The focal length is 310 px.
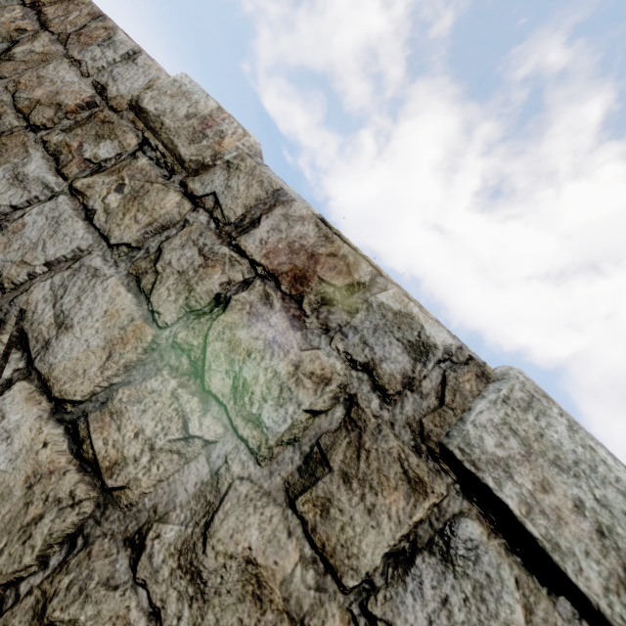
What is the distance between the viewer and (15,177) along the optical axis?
1477mm

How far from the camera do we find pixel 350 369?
105 cm

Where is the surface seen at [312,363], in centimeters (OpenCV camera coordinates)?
(0, 17, 106)

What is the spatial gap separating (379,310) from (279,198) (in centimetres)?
67

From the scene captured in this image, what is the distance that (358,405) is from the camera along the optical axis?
1002mm

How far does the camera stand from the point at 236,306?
116 cm

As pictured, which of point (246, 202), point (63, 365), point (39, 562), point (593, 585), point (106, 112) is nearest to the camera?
point (593, 585)

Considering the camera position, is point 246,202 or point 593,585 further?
point 246,202

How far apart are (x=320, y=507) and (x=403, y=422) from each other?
0.35 metres

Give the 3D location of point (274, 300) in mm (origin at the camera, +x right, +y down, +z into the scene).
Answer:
(-144, -45, 1164)

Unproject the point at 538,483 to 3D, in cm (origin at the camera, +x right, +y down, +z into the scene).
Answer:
(62, 47, 86)

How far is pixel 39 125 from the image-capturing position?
162 centimetres

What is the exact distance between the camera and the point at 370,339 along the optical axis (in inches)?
42.8

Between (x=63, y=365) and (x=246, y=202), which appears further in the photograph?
(x=246, y=202)

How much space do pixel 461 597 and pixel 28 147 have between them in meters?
2.49

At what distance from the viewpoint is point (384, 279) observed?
3.88 feet

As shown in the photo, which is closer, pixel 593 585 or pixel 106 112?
pixel 593 585

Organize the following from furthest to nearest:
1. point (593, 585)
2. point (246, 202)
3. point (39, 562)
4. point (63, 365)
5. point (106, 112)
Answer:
1. point (106, 112)
2. point (246, 202)
3. point (63, 365)
4. point (39, 562)
5. point (593, 585)

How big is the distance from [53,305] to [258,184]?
948 mm

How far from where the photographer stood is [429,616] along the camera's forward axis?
31.1 inches

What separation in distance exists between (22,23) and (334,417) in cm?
314

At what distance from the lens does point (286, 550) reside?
86cm

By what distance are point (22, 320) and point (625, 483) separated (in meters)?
2.01
